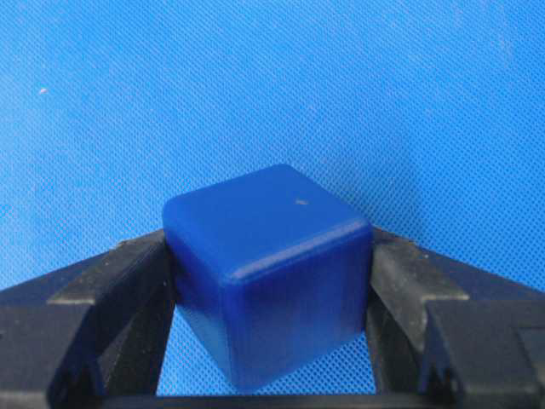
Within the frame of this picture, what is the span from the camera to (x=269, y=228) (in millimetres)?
127

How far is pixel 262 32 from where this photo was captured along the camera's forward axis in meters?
0.194

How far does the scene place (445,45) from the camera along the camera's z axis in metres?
0.190

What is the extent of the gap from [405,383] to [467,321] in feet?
0.117

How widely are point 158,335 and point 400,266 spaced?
5.8 cm

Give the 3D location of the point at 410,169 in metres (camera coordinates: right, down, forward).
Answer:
(0.047, -0.014, 0.183)

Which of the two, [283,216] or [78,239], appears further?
[78,239]

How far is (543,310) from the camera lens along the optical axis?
8.7cm

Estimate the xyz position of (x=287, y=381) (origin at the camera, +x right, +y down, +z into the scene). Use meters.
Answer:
(0.006, 0.052, 0.169)

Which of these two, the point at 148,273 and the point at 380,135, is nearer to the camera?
the point at 148,273

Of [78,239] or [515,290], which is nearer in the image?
[515,290]

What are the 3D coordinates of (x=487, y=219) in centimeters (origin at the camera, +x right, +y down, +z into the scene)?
(7.0, 0.3, 17.8)

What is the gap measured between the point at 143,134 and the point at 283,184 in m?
0.068

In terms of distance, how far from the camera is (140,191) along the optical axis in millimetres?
185

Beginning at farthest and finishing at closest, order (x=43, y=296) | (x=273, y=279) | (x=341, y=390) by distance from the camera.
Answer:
(x=341, y=390), (x=273, y=279), (x=43, y=296)

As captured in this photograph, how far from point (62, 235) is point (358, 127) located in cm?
10.5

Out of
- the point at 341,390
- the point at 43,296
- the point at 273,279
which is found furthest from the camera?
the point at 341,390

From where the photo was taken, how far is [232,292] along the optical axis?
0.115 m

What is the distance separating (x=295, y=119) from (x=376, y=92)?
0.096 ft

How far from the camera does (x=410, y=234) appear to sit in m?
0.178

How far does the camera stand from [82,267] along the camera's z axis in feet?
0.368

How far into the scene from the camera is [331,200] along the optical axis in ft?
0.444
